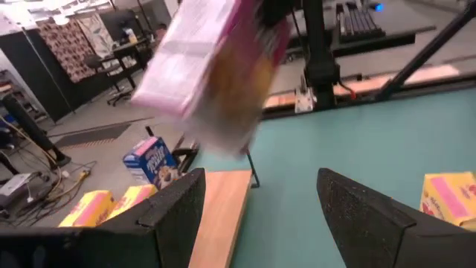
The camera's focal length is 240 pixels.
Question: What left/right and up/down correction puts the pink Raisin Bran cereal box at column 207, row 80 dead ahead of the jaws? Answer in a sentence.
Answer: The gripper is lined up with the pink Raisin Bran cereal box at column 207, row 80 once it moves 1.3 in to the left and 1.4 in up.

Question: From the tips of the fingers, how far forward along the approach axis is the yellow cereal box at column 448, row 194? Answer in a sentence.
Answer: Measured along the approach axis, the fingertips are short of the yellow cereal box at column 448, row 194 by 4.3 in.

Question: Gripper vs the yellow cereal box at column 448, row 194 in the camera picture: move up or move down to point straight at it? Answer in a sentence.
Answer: Per the wrist feed, pointing the jaws at the yellow cereal box at column 448, row 194 needs a move down.

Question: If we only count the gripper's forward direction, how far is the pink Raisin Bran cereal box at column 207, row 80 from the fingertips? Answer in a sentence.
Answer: The along-axis distance from the fingertips to the pink Raisin Bran cereal box at column 207, row 80 works out to 2.6 in.

